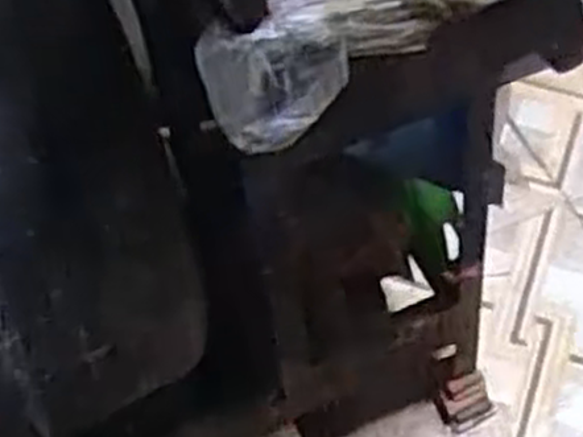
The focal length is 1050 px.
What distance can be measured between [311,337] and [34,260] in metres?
0.493

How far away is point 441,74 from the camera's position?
1.076 metres

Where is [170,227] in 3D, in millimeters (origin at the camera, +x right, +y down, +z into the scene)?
(-129, 8, 1163)

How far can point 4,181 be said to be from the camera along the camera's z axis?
1110 millimetres

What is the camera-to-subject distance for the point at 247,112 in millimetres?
946

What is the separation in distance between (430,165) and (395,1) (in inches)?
13.97

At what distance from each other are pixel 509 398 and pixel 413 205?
1.472 ft

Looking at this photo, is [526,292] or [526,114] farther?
[526,114]

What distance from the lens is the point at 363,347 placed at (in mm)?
1500

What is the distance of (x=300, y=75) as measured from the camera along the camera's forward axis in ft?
3.013

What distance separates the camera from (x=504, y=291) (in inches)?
69.05

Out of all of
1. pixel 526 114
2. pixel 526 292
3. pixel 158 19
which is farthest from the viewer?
pixel 526 114

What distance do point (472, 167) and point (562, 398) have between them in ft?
1.879

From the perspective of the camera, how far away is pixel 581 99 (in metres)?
2.013

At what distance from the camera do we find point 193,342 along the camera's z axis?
1.171 metres

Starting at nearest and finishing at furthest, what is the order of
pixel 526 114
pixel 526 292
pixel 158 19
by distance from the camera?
pixel 158 19 → pixel 526 292 → pixel 526 114

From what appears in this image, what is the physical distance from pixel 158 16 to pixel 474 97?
347mm

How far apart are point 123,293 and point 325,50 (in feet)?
1.261

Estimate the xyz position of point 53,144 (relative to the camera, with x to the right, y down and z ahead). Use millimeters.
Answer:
(-249, -79, 1135)

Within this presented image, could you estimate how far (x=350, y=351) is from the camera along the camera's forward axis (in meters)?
1.501

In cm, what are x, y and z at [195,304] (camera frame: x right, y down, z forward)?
(-10.1, 9.0, 115.8)

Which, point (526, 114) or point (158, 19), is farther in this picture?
point (526, 114)
